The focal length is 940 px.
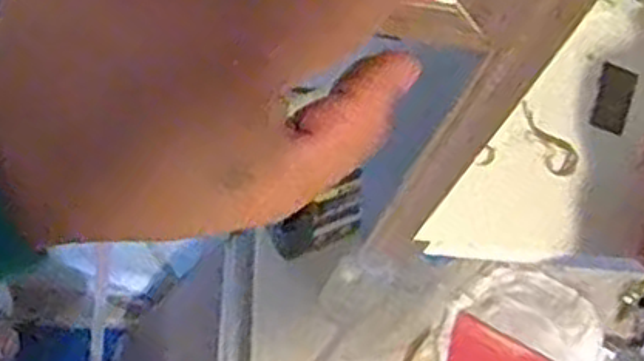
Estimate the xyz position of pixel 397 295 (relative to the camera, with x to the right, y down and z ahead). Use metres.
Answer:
(0.084, 0.129, 1.087)

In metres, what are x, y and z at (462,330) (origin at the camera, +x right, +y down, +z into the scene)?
(0.157, 0.170, 1.103)

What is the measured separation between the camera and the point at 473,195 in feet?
1.559

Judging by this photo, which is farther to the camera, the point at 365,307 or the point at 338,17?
the point at 365,307

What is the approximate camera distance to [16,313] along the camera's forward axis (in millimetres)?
1725

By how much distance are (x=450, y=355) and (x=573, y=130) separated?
630 millimetres

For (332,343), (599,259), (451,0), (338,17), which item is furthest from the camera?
(332,343)

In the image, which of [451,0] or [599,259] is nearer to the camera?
[451,0]

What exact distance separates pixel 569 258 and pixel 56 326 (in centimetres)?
144.1

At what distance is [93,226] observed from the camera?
24.5 cm

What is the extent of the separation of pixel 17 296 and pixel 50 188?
62.27 inches

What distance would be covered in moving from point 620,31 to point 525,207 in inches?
4.58

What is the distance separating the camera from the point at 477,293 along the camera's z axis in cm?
111.5

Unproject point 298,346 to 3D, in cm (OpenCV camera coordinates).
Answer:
(-2.7, 18.3, 105.4)

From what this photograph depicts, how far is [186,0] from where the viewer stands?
213 millimetres

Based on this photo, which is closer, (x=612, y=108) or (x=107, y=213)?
(x=107, y=213)

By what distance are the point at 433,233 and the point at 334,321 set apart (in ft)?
2.019

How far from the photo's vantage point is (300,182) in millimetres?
255

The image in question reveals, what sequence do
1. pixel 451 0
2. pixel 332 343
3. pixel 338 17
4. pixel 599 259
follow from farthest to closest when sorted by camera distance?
pixel 332 343, pixel 599 259, pixel 451 0, pixel 338 17

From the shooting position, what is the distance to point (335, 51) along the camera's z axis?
226 mm

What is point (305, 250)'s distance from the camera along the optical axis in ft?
3.499

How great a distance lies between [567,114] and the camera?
497 millimetres

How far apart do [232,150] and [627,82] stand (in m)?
0.339
